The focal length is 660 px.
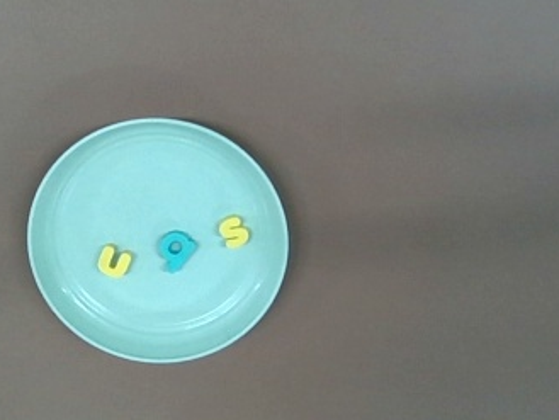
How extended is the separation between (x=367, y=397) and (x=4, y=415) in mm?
319

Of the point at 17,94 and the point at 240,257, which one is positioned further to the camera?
the point at 240,257

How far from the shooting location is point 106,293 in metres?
0.524

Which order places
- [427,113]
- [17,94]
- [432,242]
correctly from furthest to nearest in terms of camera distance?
[432,242] > [427,113] > [17,94]

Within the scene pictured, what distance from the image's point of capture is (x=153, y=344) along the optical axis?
0.534 meters

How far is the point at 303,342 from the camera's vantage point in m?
0.559

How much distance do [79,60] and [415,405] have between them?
1.320 ft

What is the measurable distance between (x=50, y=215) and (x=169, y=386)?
183 millimetres

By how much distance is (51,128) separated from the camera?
483 millimetres

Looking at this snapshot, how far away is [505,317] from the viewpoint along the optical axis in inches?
22.41

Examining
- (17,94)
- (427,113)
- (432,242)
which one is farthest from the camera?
(432,242)

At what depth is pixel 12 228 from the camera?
50.4 cm

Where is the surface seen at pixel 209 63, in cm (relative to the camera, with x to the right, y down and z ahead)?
(-5.2, -10.8, 48.1)

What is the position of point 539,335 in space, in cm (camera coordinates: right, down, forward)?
(21.6, 10.5, 57.7)

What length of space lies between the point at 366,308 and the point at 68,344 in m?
0.250

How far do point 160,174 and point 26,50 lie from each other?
0.135 m

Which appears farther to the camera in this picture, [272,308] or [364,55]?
[272,308]

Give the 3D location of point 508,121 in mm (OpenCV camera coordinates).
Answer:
(171, -67, 518)

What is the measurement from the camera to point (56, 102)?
478 millimetres

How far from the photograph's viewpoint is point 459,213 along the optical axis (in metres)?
0.537

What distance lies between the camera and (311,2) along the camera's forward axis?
47.6 cm

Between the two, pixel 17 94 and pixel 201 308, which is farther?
pixel 201 308

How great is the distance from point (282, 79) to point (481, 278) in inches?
9.09
